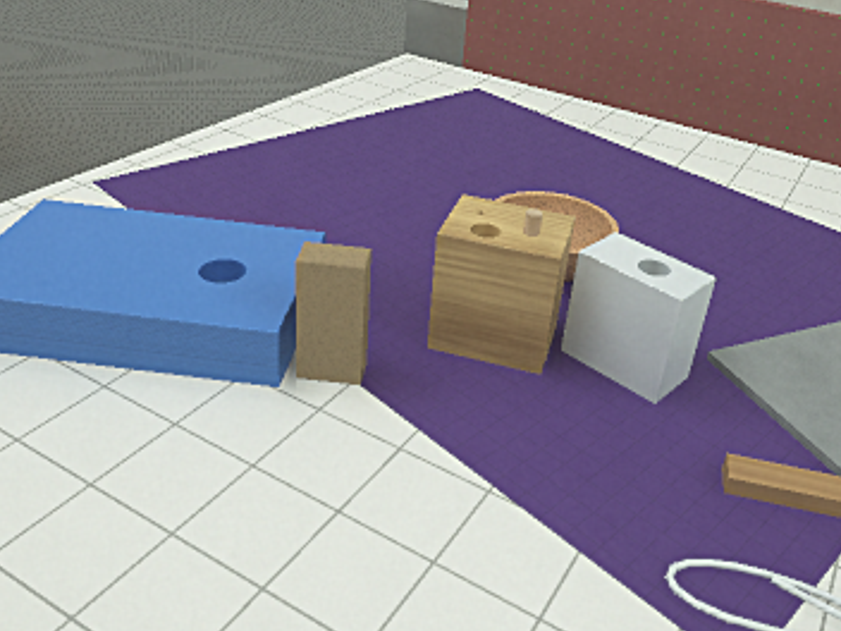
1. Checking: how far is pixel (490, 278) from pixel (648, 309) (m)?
0.08
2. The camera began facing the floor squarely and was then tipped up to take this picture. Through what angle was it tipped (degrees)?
56
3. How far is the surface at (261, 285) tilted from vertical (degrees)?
90
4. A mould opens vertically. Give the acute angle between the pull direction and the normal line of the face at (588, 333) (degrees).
90
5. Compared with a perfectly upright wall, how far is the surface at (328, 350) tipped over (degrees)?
0
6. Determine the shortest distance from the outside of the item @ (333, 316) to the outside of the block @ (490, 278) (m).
0.04
